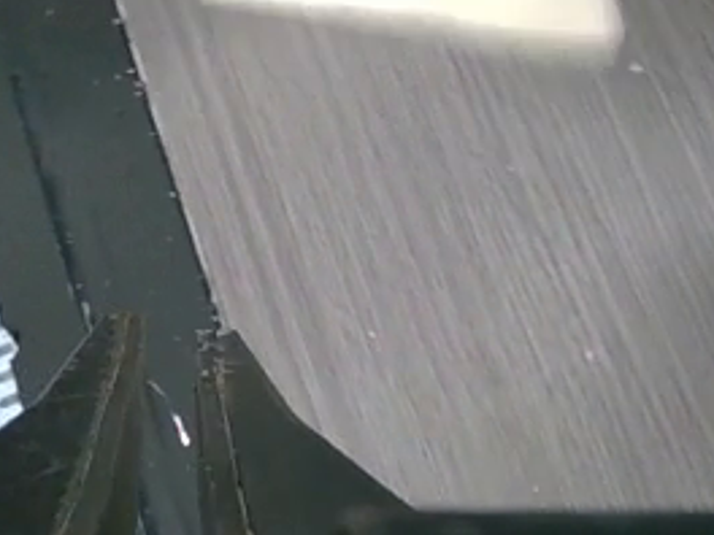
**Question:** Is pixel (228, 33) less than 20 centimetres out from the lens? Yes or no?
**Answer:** No.

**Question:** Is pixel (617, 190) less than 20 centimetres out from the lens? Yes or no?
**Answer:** No.

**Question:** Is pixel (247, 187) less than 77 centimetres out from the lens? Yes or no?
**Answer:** Yes.

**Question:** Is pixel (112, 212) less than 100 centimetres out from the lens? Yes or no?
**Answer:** Yes.

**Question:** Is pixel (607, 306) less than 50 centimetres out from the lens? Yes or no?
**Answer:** Yes.

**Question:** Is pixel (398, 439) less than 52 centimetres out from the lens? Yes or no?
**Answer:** Yes.

